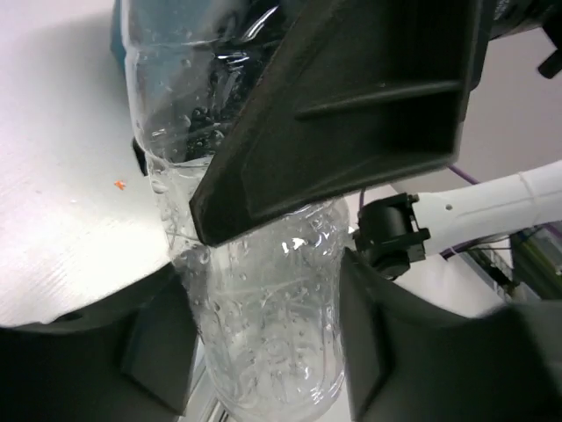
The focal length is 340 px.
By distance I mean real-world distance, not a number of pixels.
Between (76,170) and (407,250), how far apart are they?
1.192 feet

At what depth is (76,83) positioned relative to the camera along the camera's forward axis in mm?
388

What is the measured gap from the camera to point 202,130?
117 mm

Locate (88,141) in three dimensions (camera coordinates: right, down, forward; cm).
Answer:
(-21.0, -8.0, 36.6)

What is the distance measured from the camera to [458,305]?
0.710 meters

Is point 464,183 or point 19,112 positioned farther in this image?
point 464,183

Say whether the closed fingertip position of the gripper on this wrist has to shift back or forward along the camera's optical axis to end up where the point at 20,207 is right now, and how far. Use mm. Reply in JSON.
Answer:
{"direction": "forward", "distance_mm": 151}

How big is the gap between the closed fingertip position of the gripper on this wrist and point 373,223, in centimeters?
28.5

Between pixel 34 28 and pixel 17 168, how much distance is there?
7.37 inches

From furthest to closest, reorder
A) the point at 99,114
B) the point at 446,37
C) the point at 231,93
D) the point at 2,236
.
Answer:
the point at 99,114
the point at 2,236
the point at 231,93
the point at 446,37

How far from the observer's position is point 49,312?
0.922 feet

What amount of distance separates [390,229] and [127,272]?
0.285 m

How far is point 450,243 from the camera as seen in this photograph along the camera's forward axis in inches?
15.00

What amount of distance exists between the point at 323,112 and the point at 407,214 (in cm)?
34.2

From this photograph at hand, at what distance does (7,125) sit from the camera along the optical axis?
32.3 centimetres

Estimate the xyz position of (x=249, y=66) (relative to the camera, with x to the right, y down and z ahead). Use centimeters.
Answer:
(-1.1, -4.7, 10.8)

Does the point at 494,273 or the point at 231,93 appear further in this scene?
the point at 494,273

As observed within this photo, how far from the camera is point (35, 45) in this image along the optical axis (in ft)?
1.236

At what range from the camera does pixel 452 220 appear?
1.226 ft

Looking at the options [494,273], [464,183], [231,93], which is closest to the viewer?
[231,93]

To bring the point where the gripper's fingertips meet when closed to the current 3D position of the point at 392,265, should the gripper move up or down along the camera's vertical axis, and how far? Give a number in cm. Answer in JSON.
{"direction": "down", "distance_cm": 4.2}

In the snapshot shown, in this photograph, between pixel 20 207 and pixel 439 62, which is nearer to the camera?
pixel 439 62

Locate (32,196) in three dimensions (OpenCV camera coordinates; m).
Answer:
(-0.230, -0.018, 0.311)

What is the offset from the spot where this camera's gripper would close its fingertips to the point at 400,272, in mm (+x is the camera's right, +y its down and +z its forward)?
(147, 51, 263)

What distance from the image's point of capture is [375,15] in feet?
0.260

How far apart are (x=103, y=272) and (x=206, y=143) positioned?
26.0cm

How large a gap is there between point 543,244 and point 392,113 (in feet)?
5.313
